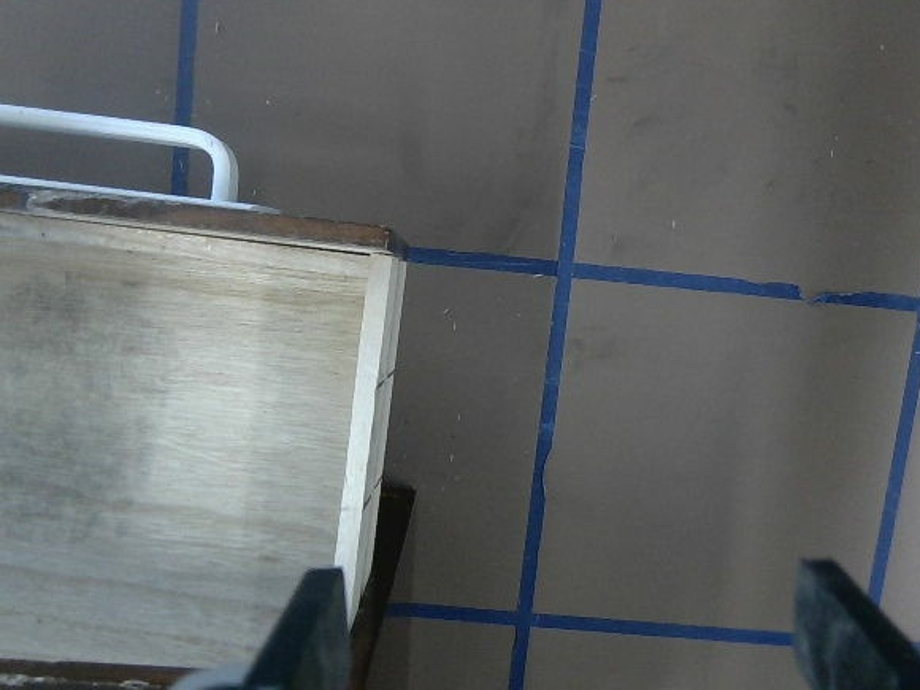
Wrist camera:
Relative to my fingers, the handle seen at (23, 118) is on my left.
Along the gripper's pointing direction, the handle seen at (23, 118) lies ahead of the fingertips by 16.1 cm.
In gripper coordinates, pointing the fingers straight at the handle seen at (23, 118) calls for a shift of 22.0 cm to the left and 12.4 cm up.
